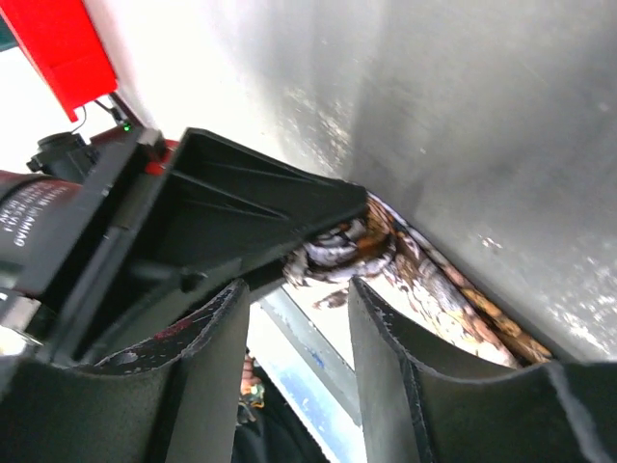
Q1. In this picture, the fabric @ 378,248 is left of the gripper or right?
A1. Right

Q2. how far forward must the claw go to be level with the fabric @ 378,248
A2. 1.7 centimetres

